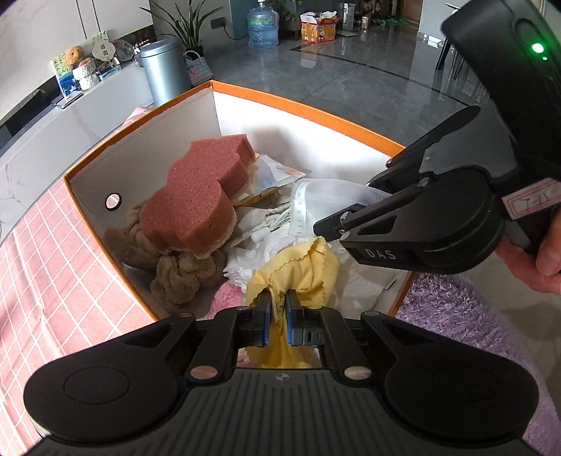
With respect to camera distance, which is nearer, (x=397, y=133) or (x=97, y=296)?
(x=97, y=296)

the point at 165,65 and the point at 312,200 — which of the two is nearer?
the point at 312,200

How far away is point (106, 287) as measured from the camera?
225mm

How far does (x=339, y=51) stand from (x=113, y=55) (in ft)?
5.849

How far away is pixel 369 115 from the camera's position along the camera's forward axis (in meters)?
1.196

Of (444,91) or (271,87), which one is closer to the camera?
(271,87)

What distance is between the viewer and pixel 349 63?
164.1 cm

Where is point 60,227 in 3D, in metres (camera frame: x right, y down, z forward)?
(-0.318, -0.009, 0.277)

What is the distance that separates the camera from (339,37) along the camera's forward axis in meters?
2.162

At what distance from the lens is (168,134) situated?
26.9 centimetres

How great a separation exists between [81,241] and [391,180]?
1.149ft

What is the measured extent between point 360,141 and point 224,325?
201 millimetres

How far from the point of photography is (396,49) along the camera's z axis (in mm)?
2030

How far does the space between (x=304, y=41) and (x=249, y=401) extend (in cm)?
270.7

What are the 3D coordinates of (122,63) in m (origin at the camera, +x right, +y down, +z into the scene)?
(-0.953, -1.022, 1.099)

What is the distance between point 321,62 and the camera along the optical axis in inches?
63.92

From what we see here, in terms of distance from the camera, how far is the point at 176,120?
0.268 m
